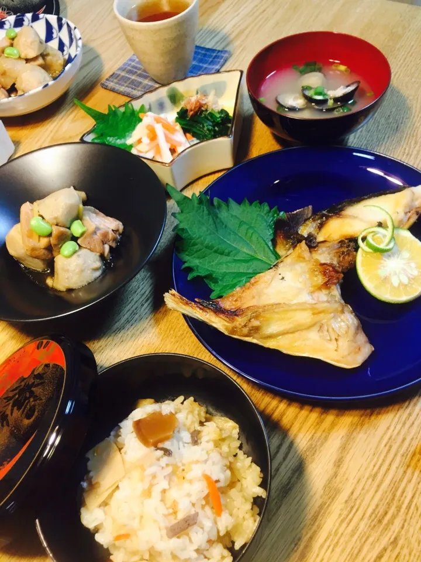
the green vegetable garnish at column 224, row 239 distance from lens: 16.1 inches
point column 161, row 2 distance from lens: 19.5 inches
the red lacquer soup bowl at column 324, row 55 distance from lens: 18.8 inches
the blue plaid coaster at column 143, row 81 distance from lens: 21.2 inches
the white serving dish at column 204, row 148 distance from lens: 17.2 inches
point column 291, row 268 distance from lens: 14.9 inches
